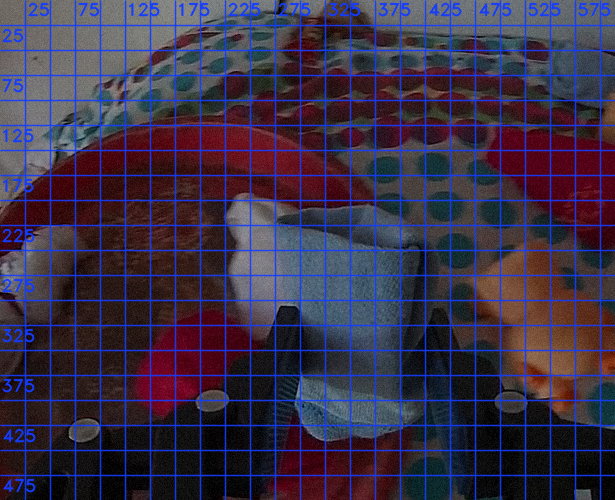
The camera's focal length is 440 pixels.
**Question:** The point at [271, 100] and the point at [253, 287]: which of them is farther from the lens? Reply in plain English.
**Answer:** Of the point at [271, 100] and the point at [253, 287], the more distant from the viewpoint is the point at [271, 100].

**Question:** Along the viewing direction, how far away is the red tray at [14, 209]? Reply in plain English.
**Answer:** The estimated depth of the red tray at [14, 209] from the camera is 28.4 cm.

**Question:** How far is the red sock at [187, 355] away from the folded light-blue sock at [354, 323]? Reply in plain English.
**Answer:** Between the red sock at [187, 355] and the folded light-blue sock at [354, 323], the distance is 11.4 cm.

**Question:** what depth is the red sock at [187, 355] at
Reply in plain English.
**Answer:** From the viewpoint of this photo, the red sock at [187, 355] is 18.8 cm away.

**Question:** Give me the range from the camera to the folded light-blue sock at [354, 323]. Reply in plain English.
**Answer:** The estimated depth of the folded light-blue sock at [354, 323] from the camera is 10.1 cm.

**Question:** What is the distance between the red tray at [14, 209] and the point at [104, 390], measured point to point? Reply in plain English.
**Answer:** Going straight from the red tray at [14, 209] to the point at [104, 390] covers 16.3 cm.

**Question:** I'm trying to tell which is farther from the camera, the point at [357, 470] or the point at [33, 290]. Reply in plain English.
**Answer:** Of the two, the point at [357, 470] and the point at [33, 290], the farther is the point at [33, 290].

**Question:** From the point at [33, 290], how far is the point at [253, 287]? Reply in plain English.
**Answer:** Measured in 3D, the distance from the point at [33, 290] to the point at [253, 287] is 15.5 cm.

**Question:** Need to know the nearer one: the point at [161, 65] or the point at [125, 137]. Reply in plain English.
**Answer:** Of the point at [161, 65] and the point at [125, 137], the one in front from the camera's view is the point at [125, 137].

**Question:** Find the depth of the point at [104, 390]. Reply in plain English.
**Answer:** From the viewpoint of this photo, the point at [104, 390] is 23.3 cm away.

